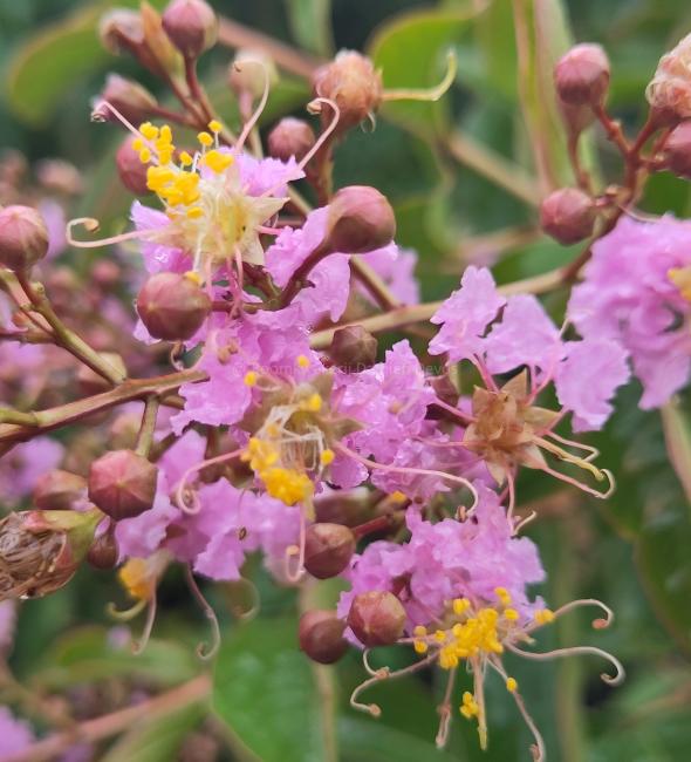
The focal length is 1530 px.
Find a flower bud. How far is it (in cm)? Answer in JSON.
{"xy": [350, 87], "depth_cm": 17.4}
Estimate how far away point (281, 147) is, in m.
0.175
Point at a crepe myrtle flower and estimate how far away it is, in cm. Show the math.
Position in the image: (457, 610)
Endpoints: (351, 570), (623, 673)
Size in the image = sqrt((623 - 351)^2 + (673 - 570)^2) = 291 px
Real size: about 3.1 cm
Distance from the camera = focal length * real size / size in the image = 1530 * 3.1 / 291 = 16.3 cm
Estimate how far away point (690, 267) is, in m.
0.182
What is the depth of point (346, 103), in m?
0.173
